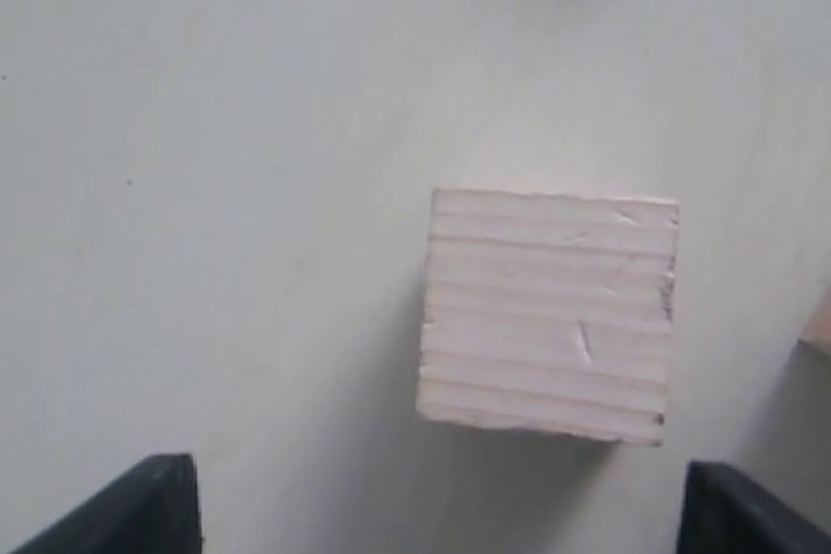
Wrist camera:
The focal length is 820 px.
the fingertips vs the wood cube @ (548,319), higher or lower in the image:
lower
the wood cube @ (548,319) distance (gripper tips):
5.7 cm
